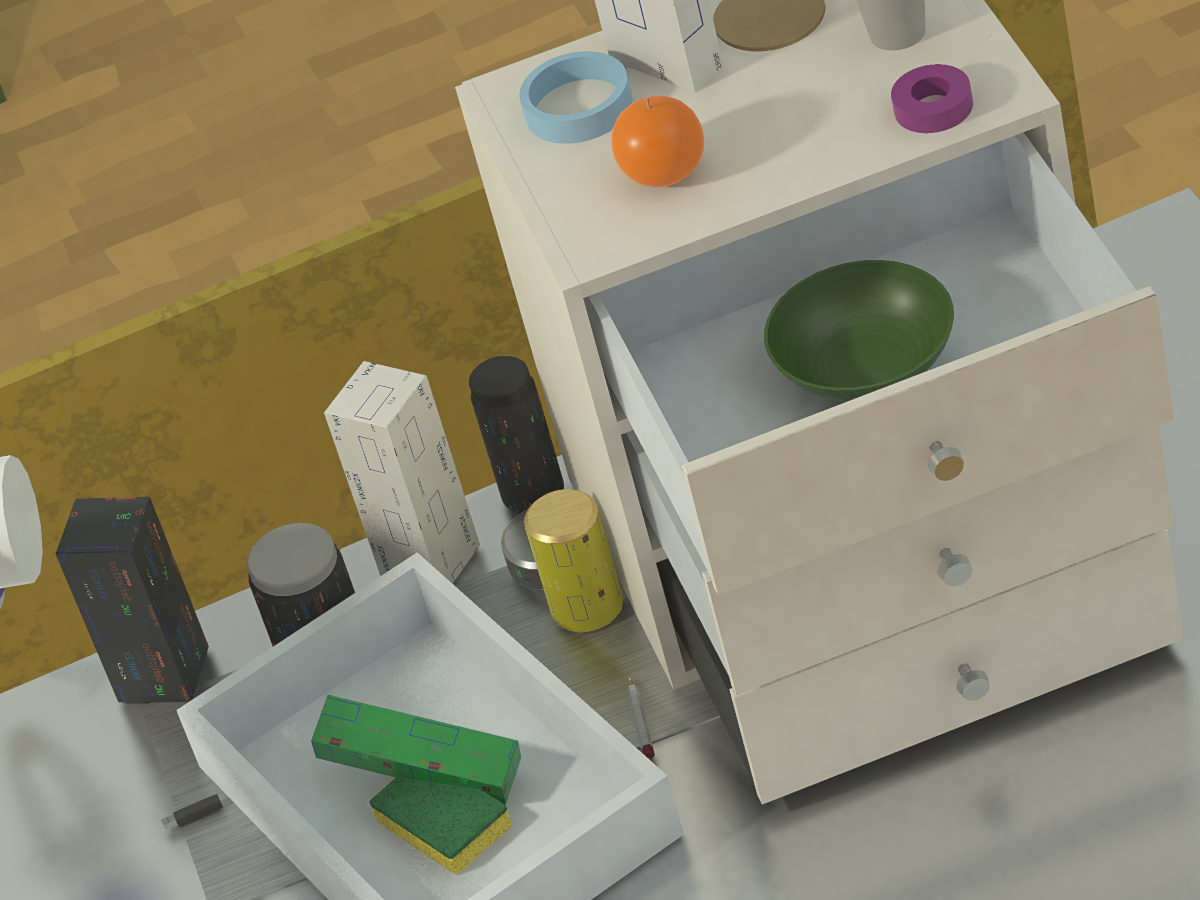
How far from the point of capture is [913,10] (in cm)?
317.0

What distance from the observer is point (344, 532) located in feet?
13.01

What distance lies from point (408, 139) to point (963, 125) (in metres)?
2.23

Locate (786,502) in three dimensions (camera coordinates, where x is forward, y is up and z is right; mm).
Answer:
(2956, -40, 142)

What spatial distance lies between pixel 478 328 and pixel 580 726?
695 millimetres

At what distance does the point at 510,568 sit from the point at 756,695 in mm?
415

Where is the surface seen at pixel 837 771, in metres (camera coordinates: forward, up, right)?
(3.241, -0.269, 0.199)

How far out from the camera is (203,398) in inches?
149.40

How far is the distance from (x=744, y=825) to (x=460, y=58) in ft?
7.57

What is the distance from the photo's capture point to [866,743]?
3.23 m

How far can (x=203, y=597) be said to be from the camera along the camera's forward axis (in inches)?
155.44

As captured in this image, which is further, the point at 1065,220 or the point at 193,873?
the point at 193,873

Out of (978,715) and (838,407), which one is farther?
(978,715)

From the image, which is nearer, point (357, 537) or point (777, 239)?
point (777, 239)

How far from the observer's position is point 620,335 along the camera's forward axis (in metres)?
3.21

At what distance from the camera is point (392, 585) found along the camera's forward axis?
343.9cm

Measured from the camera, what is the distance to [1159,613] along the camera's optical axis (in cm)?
324.6
